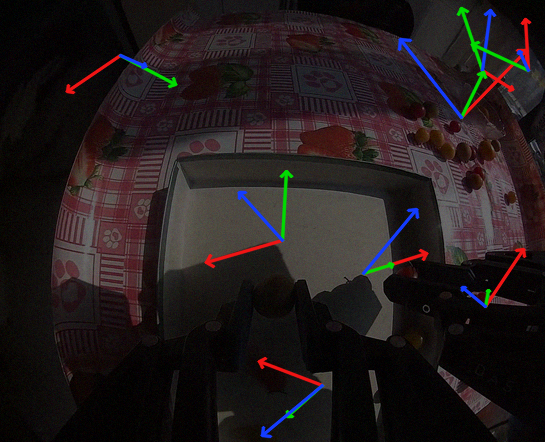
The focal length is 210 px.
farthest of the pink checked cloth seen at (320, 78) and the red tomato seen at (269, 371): pink checked cloth
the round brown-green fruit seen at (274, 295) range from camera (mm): 108
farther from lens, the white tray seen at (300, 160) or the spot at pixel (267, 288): white tray seen at (300, 160)
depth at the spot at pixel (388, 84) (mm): 220
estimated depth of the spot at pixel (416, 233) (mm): 164
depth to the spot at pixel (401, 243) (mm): 164
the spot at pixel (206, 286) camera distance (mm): 150
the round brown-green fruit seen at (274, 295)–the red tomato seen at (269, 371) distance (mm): 66
